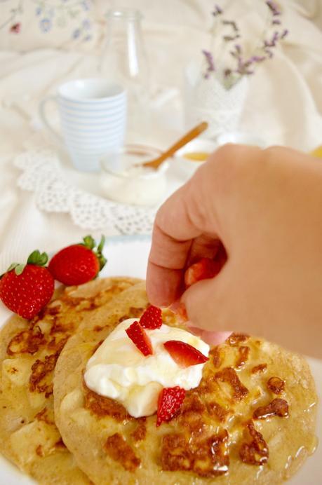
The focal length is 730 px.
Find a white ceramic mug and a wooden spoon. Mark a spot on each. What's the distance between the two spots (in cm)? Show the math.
White ceramic mug: pixel (89, 119), depth: about 76.8 cm
Wooden spoon: pixel (177, 146), depth: about 78.1 cm
Gap in the image plane: about 9.6 cm
Depth gap = 78.1 - 76.8 = 1.3 cm
Straight-line distance = sqrt(gap in the image plane^2 + depth gap^2) = sqrt(9.6^2 + 1.3^2) = 9.7 cm
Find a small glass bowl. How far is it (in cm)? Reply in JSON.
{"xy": [132, 176], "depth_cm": 72.8}
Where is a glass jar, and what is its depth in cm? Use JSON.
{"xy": [128, 60], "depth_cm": 86.8}
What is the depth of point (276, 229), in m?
0.421
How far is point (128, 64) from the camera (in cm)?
87.0
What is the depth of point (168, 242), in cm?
50.0
